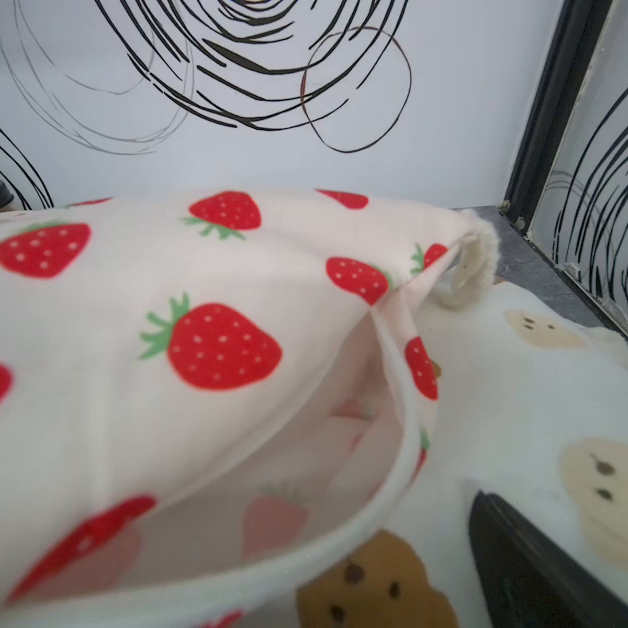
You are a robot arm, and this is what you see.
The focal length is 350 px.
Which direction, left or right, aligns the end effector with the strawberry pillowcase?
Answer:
Left.
